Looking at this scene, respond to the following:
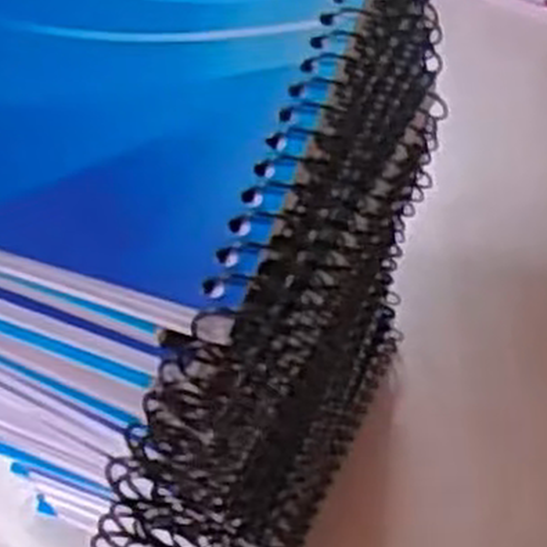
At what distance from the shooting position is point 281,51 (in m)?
0.201

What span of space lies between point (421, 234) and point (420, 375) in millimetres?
69

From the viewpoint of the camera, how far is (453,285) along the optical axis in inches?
17.80

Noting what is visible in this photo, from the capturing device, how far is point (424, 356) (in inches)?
16.98

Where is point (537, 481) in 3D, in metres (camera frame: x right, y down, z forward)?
(0.100, 0.078, 0.398)

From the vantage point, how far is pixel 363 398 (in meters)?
0.412

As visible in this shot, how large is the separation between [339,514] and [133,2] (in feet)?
0.811

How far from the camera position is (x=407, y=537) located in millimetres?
394

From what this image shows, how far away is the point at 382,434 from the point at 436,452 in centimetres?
2.2

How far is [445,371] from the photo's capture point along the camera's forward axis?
16.83 inches

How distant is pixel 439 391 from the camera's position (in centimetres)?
42.2

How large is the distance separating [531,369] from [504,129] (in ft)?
0.399

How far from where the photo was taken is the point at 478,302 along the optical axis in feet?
1.473

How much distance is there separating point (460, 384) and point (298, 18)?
249mm

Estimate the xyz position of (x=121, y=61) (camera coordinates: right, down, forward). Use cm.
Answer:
(-2.9, -4.0, 20.0)

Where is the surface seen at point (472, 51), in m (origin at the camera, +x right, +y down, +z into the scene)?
(0.097, -0.108, 0.512)

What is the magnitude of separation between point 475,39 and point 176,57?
344 millimetres

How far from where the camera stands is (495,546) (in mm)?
388
